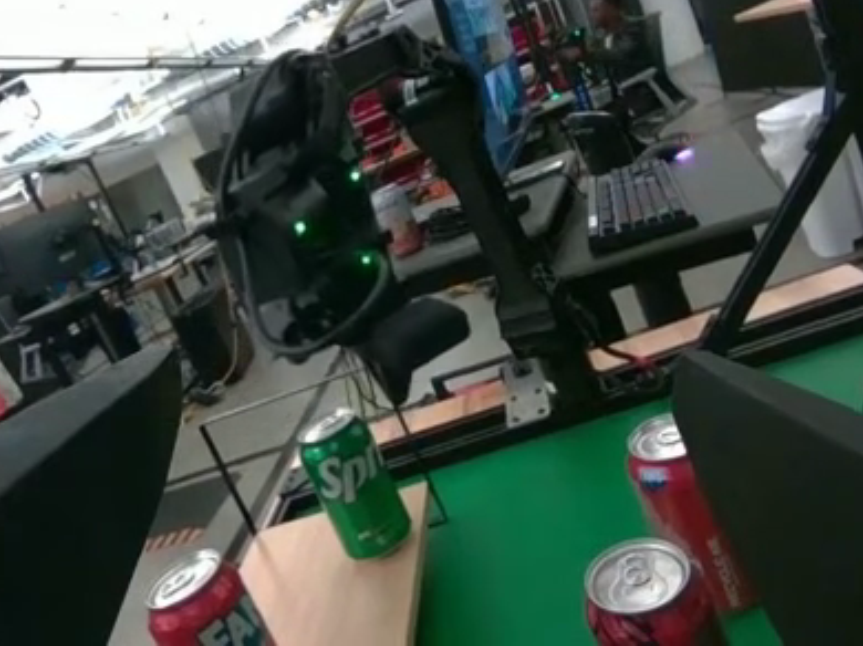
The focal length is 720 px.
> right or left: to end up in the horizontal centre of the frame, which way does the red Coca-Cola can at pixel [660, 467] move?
left
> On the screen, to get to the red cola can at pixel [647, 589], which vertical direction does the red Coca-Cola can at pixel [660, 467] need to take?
down
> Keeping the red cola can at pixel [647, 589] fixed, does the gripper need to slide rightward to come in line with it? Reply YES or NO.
YES
